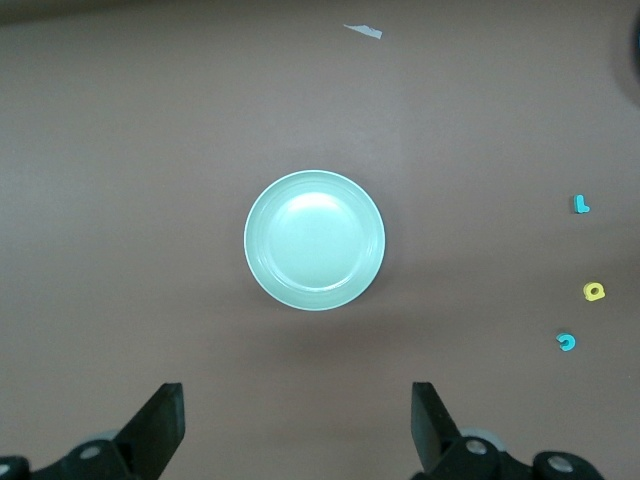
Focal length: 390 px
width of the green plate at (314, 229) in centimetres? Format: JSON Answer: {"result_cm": 19.6}
